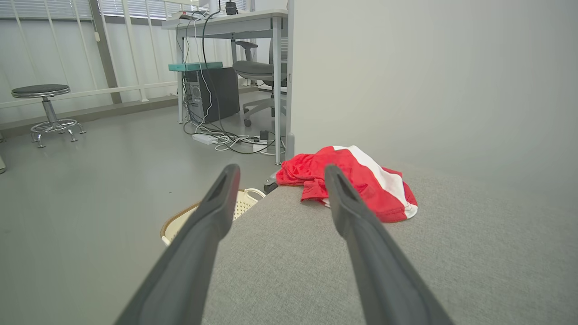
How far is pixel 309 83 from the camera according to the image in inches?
35.86

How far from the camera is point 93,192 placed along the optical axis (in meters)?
1.139

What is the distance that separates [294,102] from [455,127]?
61.0 cm

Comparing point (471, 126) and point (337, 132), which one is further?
point (337, 132)

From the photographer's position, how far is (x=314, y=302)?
225 mm

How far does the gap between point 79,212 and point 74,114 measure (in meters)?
1.812

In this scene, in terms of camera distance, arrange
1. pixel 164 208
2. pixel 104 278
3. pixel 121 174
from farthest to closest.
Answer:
pixel 121 174 → pixel 164 208 → pixel 104 278

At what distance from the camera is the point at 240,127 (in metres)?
1.859

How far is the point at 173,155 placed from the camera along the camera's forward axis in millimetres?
1485

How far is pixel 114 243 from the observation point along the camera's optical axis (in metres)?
0.836

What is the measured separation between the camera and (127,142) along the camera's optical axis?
1745 millimetres

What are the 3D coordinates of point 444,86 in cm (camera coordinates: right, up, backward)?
(47.0, 21.4, -64.6)

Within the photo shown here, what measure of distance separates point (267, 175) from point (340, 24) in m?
0.778

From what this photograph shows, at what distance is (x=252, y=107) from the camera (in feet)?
7.570

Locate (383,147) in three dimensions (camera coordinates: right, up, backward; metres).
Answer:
(0.356, 0.037, -0.822)

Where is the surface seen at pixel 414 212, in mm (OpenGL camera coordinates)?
(188, -82, -325)

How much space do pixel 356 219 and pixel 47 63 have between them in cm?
301.6

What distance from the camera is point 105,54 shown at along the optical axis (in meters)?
2.173

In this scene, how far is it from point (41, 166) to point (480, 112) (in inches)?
95.13

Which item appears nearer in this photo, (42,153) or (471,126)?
(471,126)

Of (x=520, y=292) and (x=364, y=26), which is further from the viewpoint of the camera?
(x=364, y=26)

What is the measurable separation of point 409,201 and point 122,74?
3.003 metres

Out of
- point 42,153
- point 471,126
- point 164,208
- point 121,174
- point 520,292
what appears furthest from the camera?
point 42,153
